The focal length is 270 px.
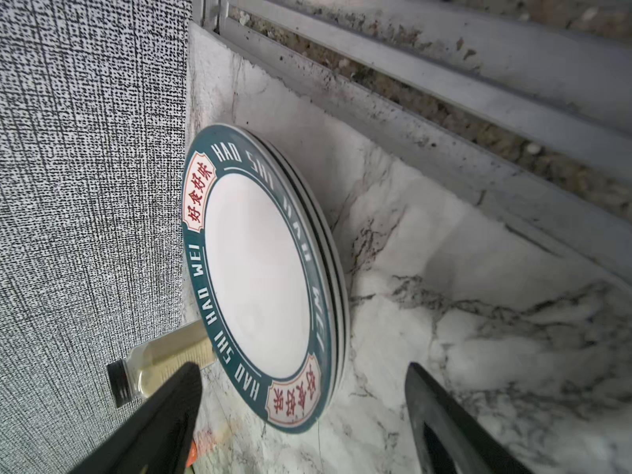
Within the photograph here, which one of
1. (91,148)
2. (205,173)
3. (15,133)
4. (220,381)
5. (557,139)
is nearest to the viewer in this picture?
(557,139)

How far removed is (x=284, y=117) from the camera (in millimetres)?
146

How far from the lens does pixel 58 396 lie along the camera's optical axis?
0.453m

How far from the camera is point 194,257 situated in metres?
0.232

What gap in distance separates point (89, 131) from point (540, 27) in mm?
349

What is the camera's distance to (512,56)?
9.9 cm

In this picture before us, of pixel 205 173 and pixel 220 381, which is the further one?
pixel 220 381

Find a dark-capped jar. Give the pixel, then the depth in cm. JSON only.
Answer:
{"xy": [164, 361], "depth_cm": 28.0}

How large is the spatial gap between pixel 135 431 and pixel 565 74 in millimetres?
157

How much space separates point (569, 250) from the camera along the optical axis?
77 mm

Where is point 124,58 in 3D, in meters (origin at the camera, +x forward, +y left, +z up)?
(0.237, 0.181, 0.157)

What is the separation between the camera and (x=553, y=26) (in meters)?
0.093

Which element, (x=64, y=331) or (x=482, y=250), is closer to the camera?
(x=482, y=250)

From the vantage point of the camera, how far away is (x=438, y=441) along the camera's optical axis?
0.281 ft

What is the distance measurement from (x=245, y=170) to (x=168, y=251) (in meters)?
0.324

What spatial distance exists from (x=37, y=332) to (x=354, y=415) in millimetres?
458

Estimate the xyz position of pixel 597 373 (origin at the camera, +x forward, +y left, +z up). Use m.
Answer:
(0.077, -0.076, -0.034)

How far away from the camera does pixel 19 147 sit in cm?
22.9
